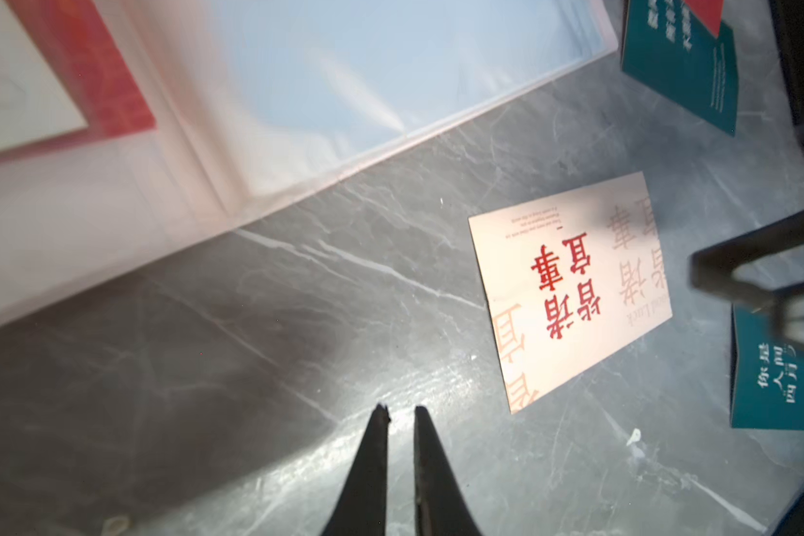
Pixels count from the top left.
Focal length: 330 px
Input: Tell me whether the cream card seen at column 568, row 250 is left or right of the end effector.
A) right
B) left
Output: A
Input: The dark green card seen at column 675, row 58 relative to the end effector axis, up/down, as seen from the wrist camera?
A) 92 mm up
B) 92 mm down
Output: A
Input: If the gripper moves 500 mm in the direction it points, is it still short of the dark green card seen at column 675, row 58, or not?
A) No
B) Yes
Output: A
Input: teleop check: sideways distance from claw to the dark green card seen at column 675, row 58?
A) 198 mm to the right
B) 198 mm to the left
Output: A
